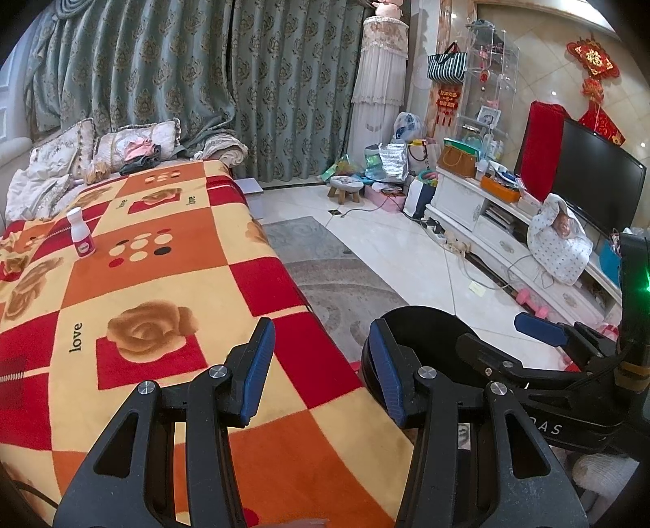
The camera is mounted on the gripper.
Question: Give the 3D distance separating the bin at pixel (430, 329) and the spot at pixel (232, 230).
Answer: Roughly 0.43 metres

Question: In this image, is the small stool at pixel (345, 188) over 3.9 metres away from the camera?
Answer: Nope

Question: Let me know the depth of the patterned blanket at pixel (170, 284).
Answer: Roughly 0.34 metres

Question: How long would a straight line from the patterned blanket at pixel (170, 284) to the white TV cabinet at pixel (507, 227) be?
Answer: Roughly 1.69 metres

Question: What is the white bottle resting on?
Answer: It is on a bed with a colorful patterned cover.

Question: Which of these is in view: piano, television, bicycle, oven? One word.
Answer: Television

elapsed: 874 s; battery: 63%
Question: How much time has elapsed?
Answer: 874 s

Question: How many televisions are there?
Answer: Just one

